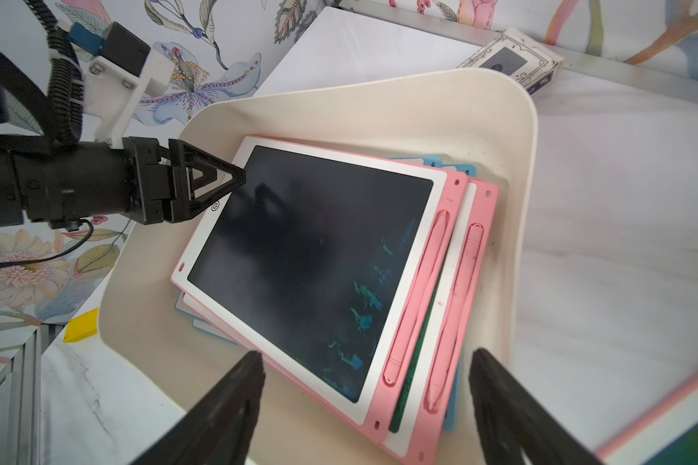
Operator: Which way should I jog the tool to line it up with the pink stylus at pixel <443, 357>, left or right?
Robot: right
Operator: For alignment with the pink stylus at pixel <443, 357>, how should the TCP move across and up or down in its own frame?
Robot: 51 millimetres right, 62 millimetres down
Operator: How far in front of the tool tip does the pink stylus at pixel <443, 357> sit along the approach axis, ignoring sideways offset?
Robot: 54 millimetres
